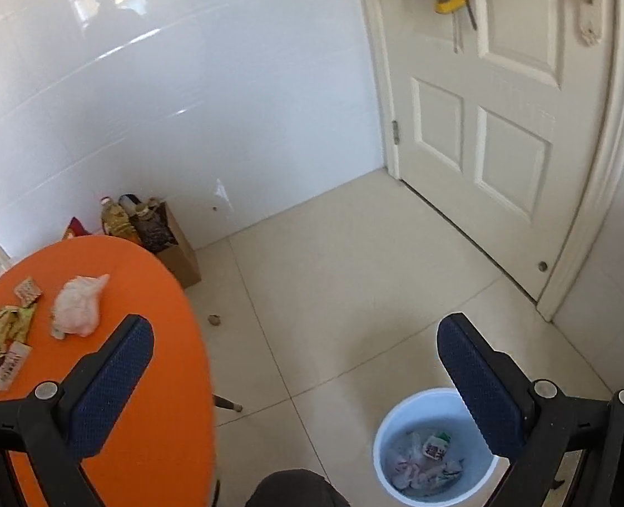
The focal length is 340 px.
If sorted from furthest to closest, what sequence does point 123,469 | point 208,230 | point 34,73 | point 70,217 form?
point 208,230 → point 70,217 → point 34,73 → point 123,469

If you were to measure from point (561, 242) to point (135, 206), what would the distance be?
1.390 meters

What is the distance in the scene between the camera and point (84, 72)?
2.620 ft

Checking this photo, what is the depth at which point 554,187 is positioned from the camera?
69.5cm

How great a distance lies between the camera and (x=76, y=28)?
69.6 cm

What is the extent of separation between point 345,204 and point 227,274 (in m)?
0.571

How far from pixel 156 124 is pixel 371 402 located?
110.0 cm

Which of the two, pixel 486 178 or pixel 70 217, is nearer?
pixel 486 178

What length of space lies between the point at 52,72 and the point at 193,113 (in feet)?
1.732

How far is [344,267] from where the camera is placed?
1.224 meters

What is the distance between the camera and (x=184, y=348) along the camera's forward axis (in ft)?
0.912

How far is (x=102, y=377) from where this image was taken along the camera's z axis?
0.246 feet

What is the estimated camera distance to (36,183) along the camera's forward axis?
92.8cm

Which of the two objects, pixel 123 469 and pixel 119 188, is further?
pixel 119 188

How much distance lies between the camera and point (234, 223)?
1.423 meters

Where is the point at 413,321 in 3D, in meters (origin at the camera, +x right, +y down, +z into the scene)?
(0.314, 0.215, 1.023)

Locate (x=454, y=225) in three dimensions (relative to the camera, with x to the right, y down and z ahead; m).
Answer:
(0.550, -0.097, 1.248)
